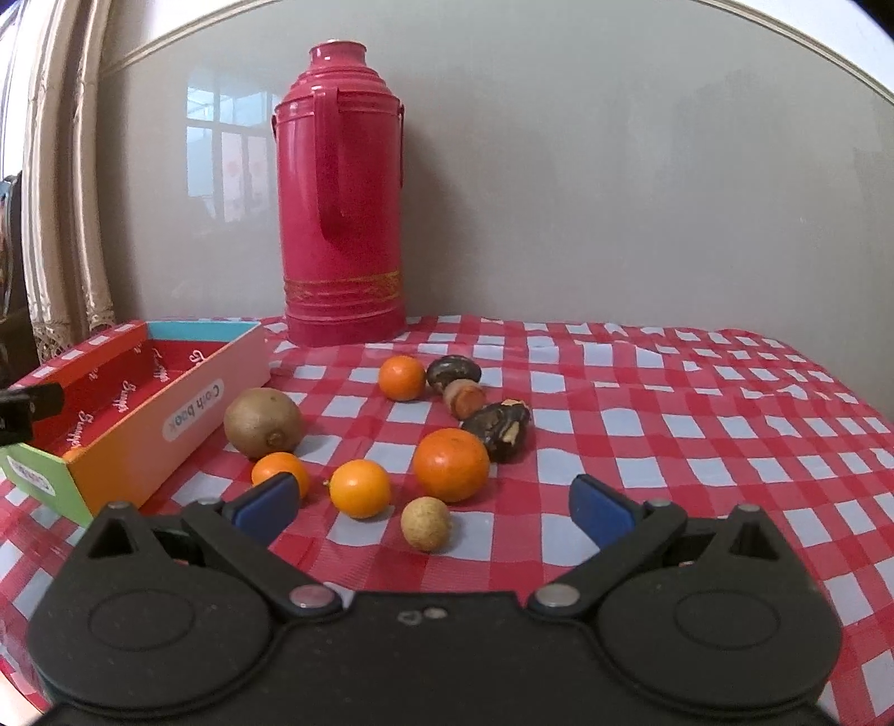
Q1. Numbering them 1 and 2 from the left in this photo, which gets number 1, the pale round fruit at [426, 515] or the white oval sticker at [194, 409]?
[A] the pale round fruit
[B] the white oval sticker
A1. B

Q2. Which way, right or left in the image, would the white oval sticker at [194, 409] be shoved if the pale round fruit at [426, 515] were pushed straight into it?
[A] right
[B] left
A2. B

